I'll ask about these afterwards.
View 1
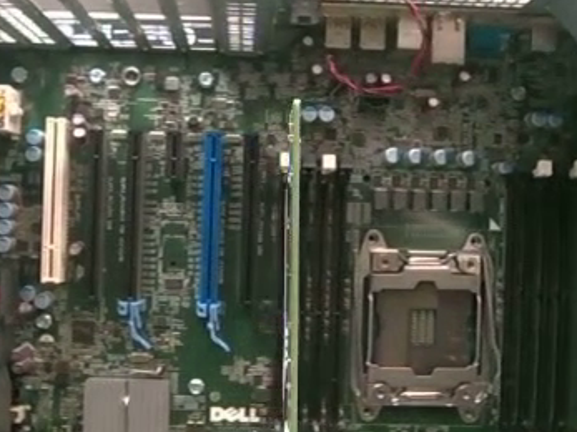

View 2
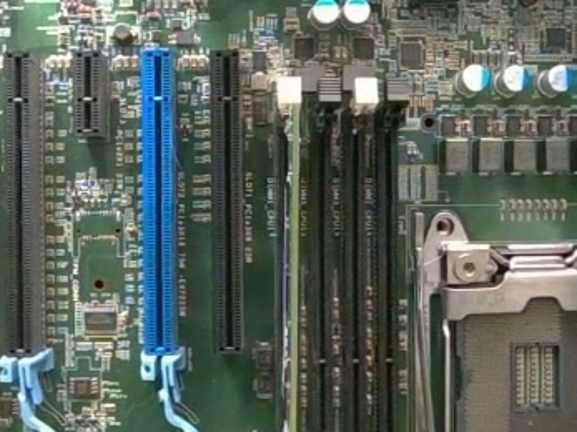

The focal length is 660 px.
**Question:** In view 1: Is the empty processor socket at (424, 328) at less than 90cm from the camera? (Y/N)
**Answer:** Y.

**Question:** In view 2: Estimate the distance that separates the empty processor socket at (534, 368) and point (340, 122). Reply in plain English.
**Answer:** Estimated: 9.8cm.

